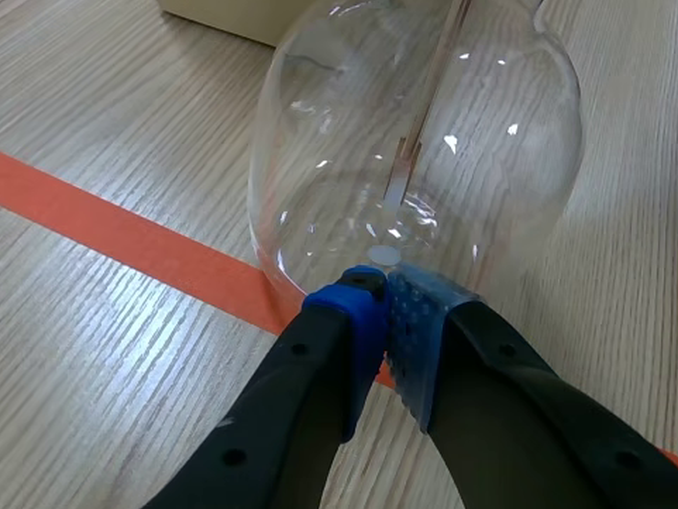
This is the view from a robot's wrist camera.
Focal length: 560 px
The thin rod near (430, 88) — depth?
128 mm.
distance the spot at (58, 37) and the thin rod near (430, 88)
197 mm.
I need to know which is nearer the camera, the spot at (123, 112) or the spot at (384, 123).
The spot at (384, 123).
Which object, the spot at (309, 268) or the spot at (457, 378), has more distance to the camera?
The spot at (309, 268).
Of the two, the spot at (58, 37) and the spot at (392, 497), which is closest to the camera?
The spot at (392, 497).
